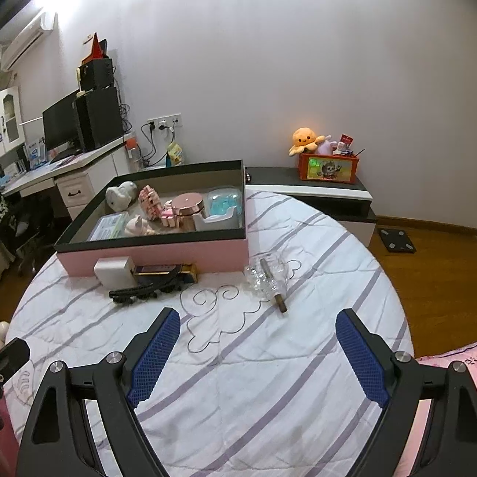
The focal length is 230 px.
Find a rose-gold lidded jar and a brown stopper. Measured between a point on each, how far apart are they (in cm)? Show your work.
Rose-gold lidded jar: at (188, 209), depth ≈ 27.8 cm
Brown stopper: at (281, 303), depth ≈ 21.6 cm
Difference in the image plane ≈ 15.3 cm
Depth difference = 27.8 − 21.6 = 6.2 cm
Total distance = √(difference in the image plane² + depth difference²) = √(15.3² + 6.2²) = 16.5 cm
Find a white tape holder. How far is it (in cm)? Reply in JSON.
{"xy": [217, 220], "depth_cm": 25.5}
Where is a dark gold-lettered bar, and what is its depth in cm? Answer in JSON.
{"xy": [166, 270], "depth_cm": 24.5}
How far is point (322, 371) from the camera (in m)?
0.168
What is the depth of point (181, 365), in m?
0.177
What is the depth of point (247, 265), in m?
0.264
